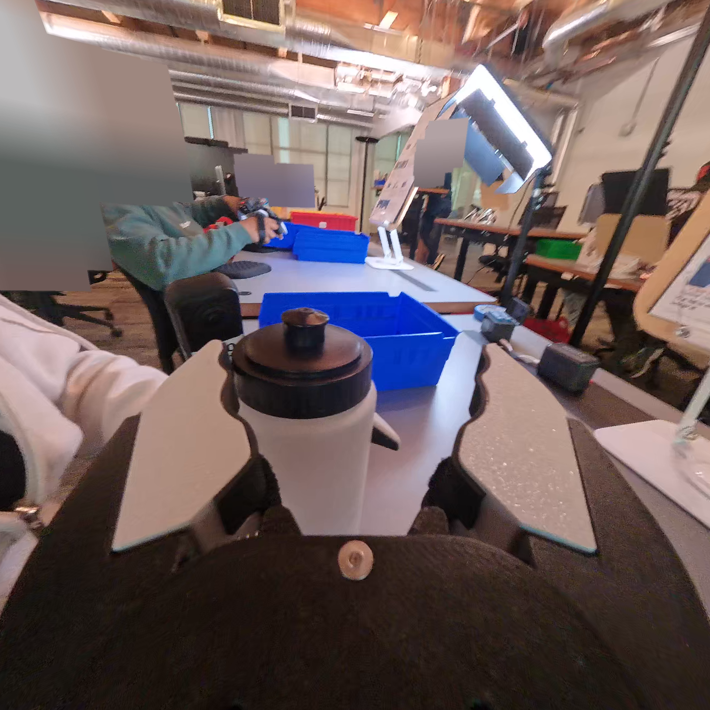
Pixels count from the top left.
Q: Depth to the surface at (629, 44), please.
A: ~342.1cm
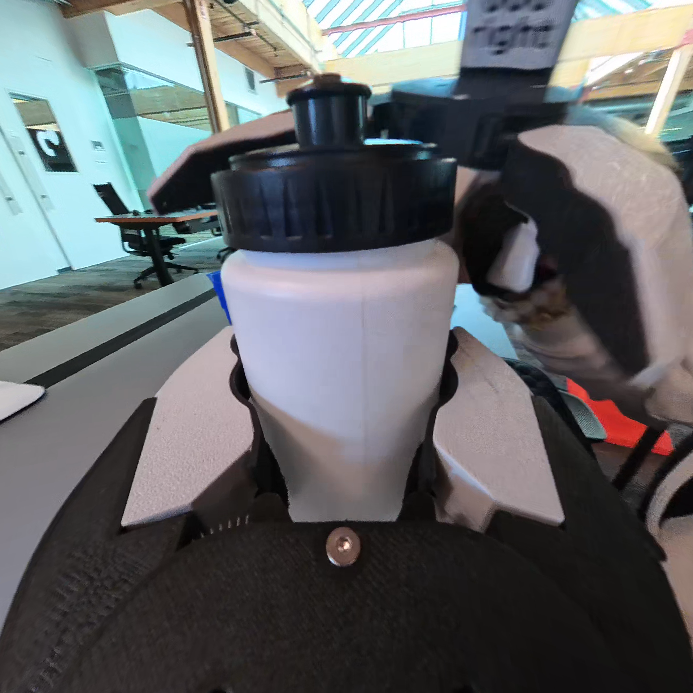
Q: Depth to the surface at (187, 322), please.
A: ~52.4cm
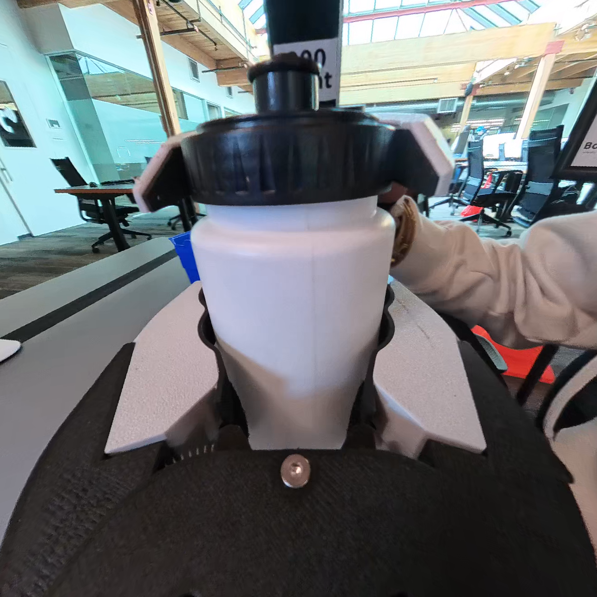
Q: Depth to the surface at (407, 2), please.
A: ~480.7cm
